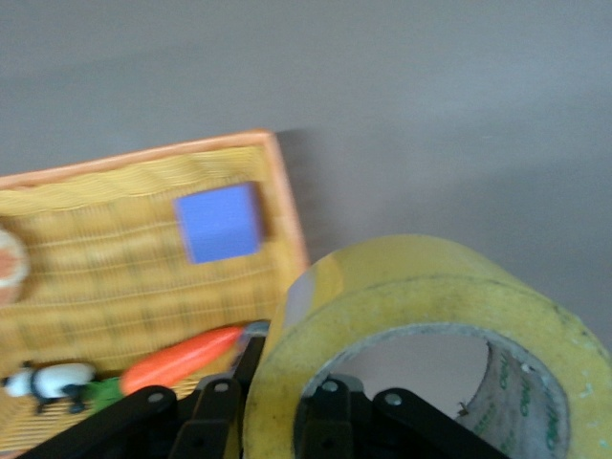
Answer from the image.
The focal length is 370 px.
Question: Estimate the camera's range to the spot at pixel [286, 124].
Answer: 0.370 m

Question: Locate the tape and estimate the distance from the camera (meters). Don't guess: give 'N/A' if it isn't shown.
Answer: [422, 306], 0.098 m

Question: Point to the small black-and-white toy. Don't guess: give 'N/A' if it isn't shown.
Answer: [47, 380]

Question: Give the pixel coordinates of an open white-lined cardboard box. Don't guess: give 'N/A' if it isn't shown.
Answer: N/A

